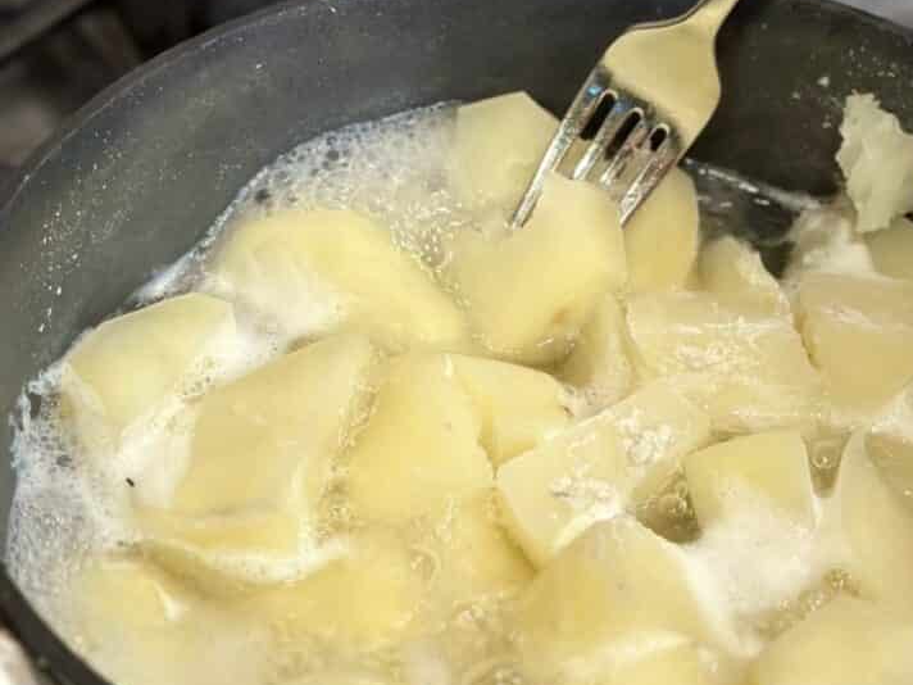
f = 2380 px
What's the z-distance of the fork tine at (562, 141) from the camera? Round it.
49cm.

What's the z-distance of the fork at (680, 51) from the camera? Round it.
48cm.

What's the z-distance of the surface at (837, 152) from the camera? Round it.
50cm.

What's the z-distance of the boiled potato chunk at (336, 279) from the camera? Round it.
48cm.

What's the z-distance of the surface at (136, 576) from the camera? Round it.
42cm.

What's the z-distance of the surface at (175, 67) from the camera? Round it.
46cm.

